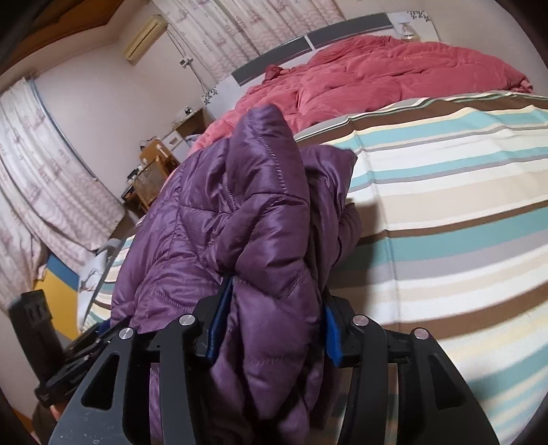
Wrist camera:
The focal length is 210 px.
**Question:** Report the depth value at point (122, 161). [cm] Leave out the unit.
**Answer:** 177.7

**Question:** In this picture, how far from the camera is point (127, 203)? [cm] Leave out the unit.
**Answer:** 176.7

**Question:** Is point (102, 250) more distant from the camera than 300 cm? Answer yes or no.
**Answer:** no

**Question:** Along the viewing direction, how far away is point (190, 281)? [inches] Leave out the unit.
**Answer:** 4.6

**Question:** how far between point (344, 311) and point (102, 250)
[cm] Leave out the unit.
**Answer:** 167.0

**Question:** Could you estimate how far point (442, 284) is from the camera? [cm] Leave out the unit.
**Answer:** 11.3

